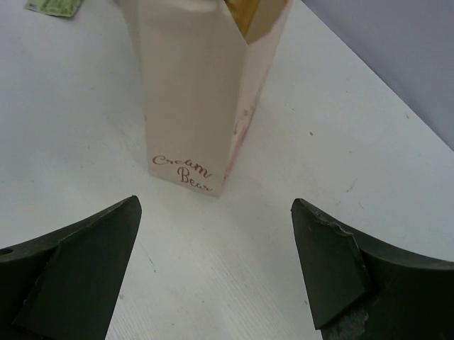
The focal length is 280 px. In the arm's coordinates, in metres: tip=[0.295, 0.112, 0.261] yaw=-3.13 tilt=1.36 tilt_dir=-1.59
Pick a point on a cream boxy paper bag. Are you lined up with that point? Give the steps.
Cream boxy paper bag: at (188, 92)
Spot straight below the gripper: (193, 269)
Gap right in the picture ≈ -0.022 m
Gap up in the picture ≈ 0.120 m
Picture right, in the arm's axes = (cos(yaw), sin(yaw)) = (cos(-3.13), sin(-3.13)) = (-1.000, -0.012)
Picture up, in the arm's axes = (-sin(yaw), cos(yaw)) = (0.012, -1.000)
Move = gap right × picture right + gap up × picture up = -0.022 × (-1.000, -0.012) + 0.120 × (0.012, -1.000) = (0.023, -0.120) m
Target = tip + move = (0.295, 0.112) + (0.023, -0.120) = (0.318, -0.008) m
Distance to move = √(0.023² + (-0.120)²) = 0.122 m
Lined up (within 0.02 m)? 0.122 ≥ 0.02, so no
